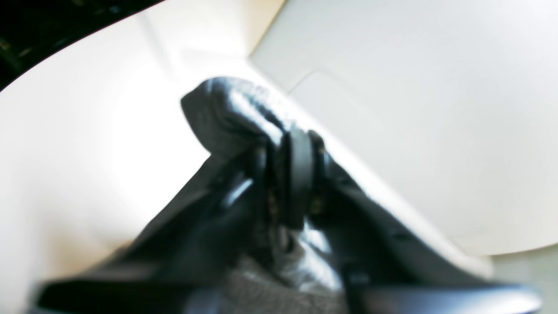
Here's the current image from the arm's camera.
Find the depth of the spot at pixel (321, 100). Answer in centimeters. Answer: Approx. 46.8 cm.
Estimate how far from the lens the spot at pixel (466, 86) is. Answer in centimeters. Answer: Approx. 35.5 cm.
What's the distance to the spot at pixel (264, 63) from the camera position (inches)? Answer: Approx. 18.1 in.
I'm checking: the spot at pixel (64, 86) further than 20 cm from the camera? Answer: Yes.
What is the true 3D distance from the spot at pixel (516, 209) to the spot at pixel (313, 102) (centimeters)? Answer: Approx. 45.5 cm.
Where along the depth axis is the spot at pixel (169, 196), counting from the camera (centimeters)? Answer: Approx. 28.8 cm.
